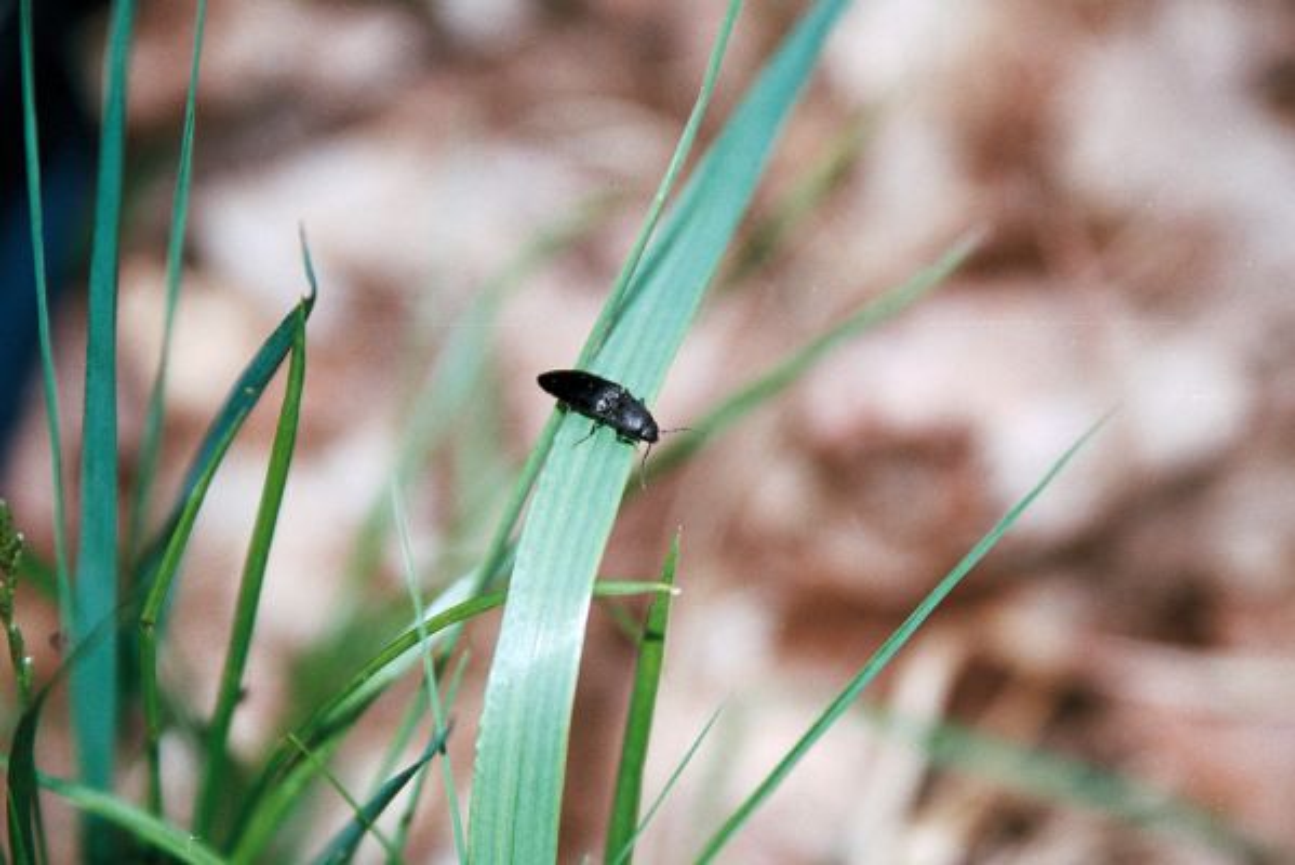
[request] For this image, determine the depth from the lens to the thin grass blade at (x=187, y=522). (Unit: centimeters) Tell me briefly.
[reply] 13.2 cm, roughly.
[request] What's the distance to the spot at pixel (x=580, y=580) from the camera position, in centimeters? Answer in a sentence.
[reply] It's 13.4 cm away.
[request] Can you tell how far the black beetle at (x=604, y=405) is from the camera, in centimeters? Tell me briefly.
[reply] 14.9 cm or so.
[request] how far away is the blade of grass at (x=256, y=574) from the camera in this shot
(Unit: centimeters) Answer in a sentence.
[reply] I'd estimate 13.9 cm.
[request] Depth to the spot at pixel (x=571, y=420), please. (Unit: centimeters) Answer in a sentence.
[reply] It's roughly 14.7 cm from the lens.
